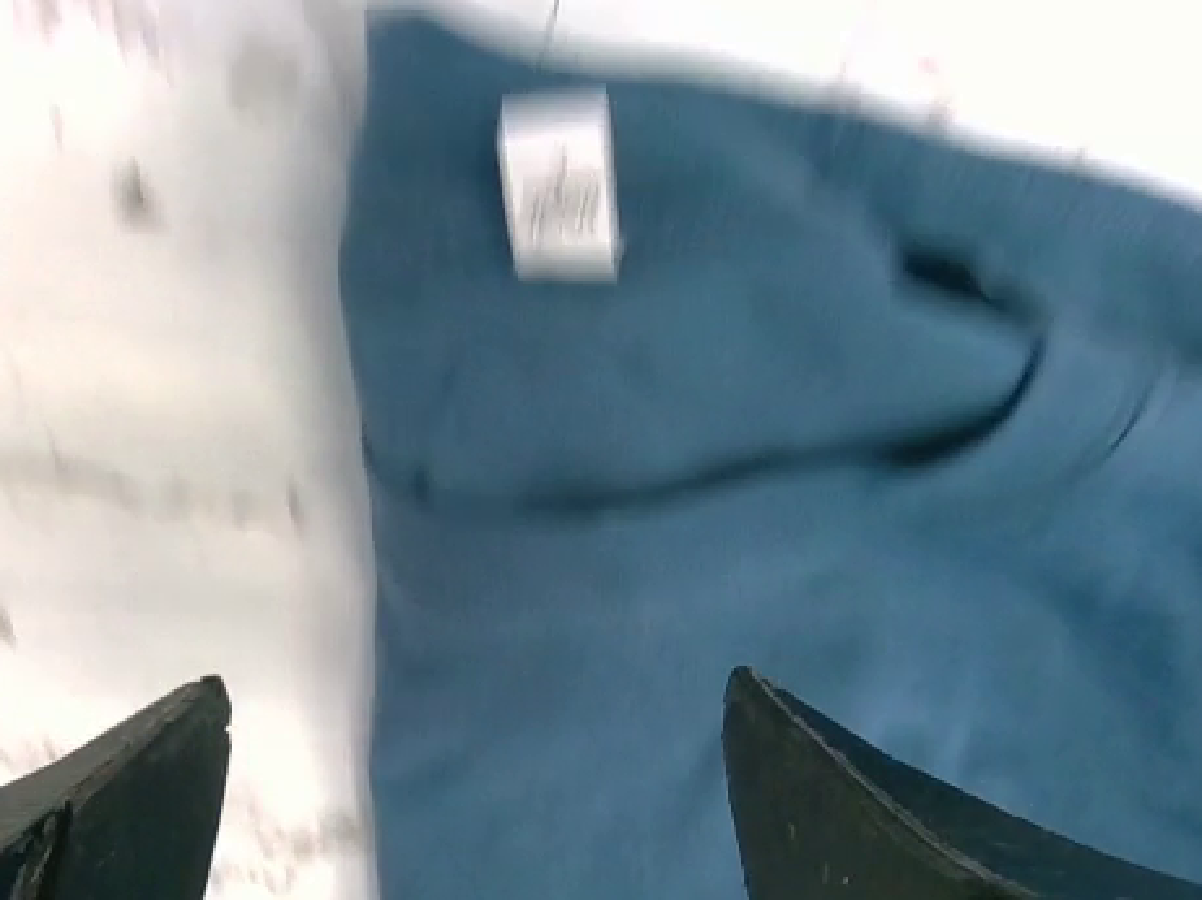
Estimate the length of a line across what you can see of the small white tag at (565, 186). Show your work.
True size ≈ 1.4 cm
Edges: (505, 192), (611, 183)
Size in the image = sqrt((611 - 505)^2 + (192 - 183)^2) = 106 px
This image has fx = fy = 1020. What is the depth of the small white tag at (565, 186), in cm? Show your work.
Depth = focal length * true size / size in the image = 1020 * 1.4 / 106 = 13.5 cm
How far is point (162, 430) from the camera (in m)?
0.193
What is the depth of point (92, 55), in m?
0.180
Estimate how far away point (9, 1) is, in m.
0.178
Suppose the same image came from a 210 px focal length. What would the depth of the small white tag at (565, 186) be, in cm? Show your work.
Depth = focal length * true size / size in the image = 210 * 1.4 / 106 = 2.8 cm
